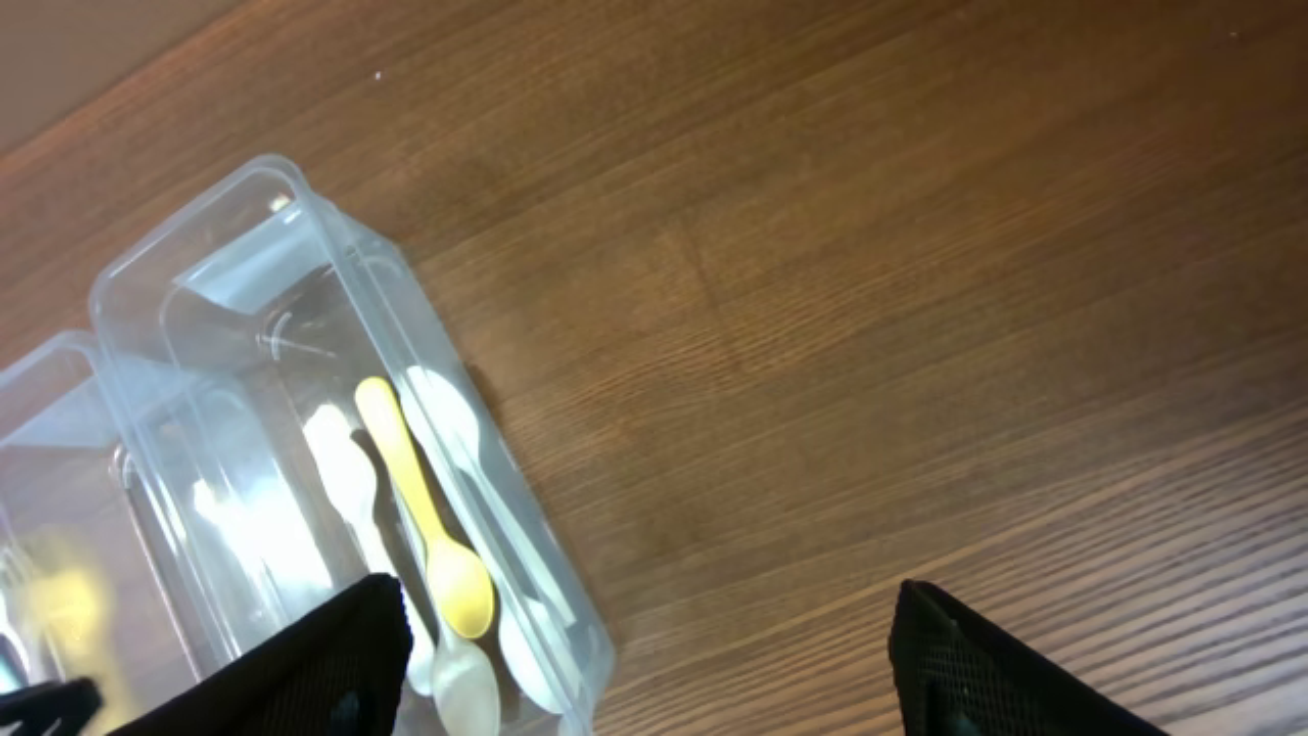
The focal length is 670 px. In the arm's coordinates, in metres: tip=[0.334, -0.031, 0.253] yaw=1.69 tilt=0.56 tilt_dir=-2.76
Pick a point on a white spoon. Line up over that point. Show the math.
White spoon: pixel (348, 471)
Where the gripper would land: (732, 487)
Gap right in the image ≈ -0.228 m
Gap up in the image ≈ 0.005 m
Image right, in the arm's axes = (cos(yaw), sin(yaw)) = (cos(1.69), sin(1.69)) = (-0.119, 0.993)
Image up, in the arm's axes = (-sin(yaw), cos(yaw)) = (-0.993, -0.119)
Move = gap right · image right + gap up · image up = -0.228 · (-0.119, 0.993) + 0.005 · (-0.993, -0.119) = (0.022, -0.227) m
Goal = tip + move = (0.334, -0.031) + (0.022, -0.227) = (0.356, -0.258) m
Length of the move = √(0.022² + (-0.227)²) = 0.228 m
Lined up before the move (within 0.02 m)? 0.228 ≥ 0.02, so no
